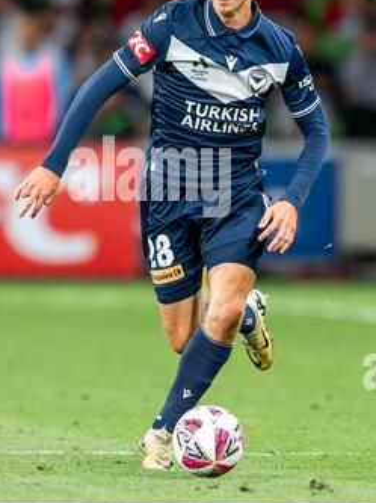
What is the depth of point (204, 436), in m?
7.121
